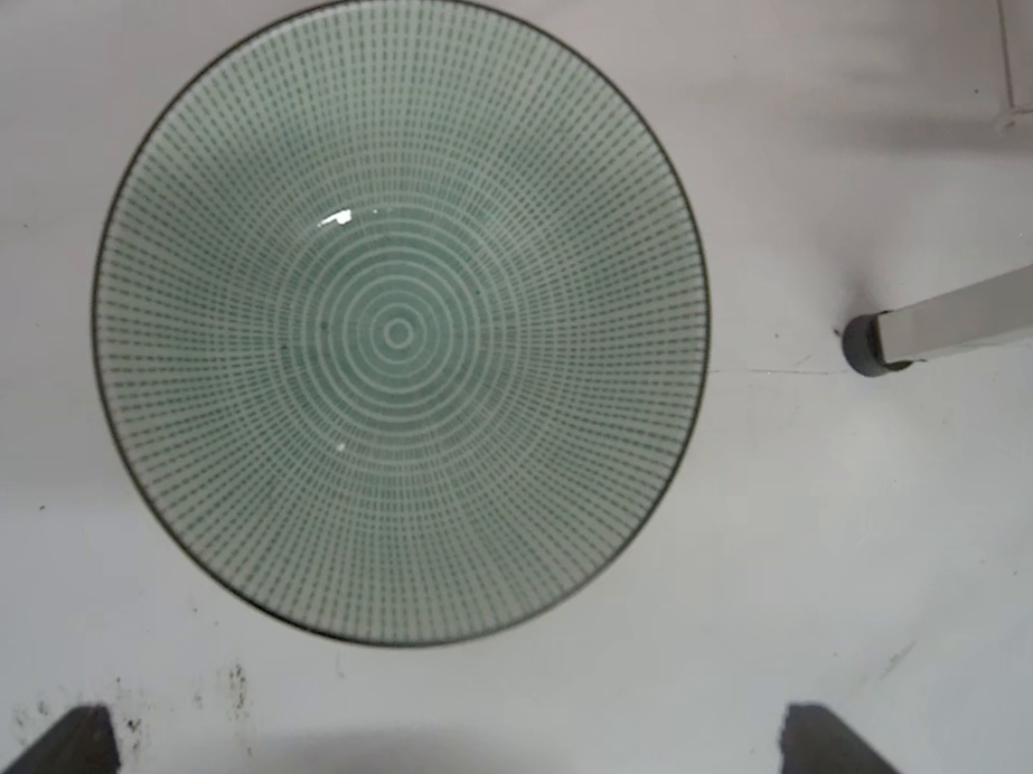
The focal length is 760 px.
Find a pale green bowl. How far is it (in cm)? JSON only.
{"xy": [405, 272], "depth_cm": 18.6}
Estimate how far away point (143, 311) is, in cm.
14.1
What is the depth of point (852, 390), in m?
0.208
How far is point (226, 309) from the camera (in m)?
0.166
